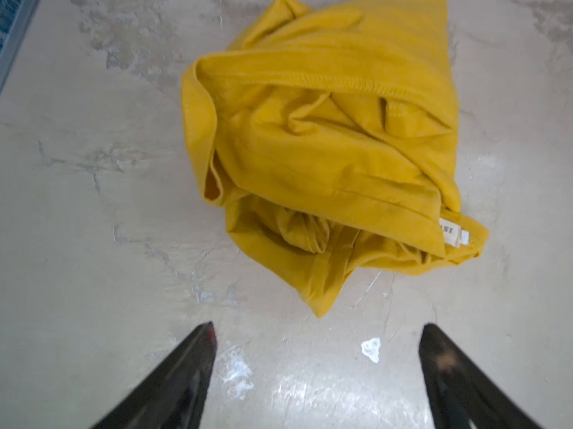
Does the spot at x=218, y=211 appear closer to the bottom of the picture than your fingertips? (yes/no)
No.

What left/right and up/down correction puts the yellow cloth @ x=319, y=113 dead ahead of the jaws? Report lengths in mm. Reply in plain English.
The move is 4 millimeters right and 53 millimeters up.

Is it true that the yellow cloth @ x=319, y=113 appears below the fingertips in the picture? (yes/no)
No.

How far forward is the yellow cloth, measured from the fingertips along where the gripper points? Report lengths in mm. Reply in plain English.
111 millimeters in the pointing direction.

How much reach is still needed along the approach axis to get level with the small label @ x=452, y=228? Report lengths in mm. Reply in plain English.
Approximately 93 millimeters.

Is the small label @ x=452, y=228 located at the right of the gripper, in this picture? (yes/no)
Yes.

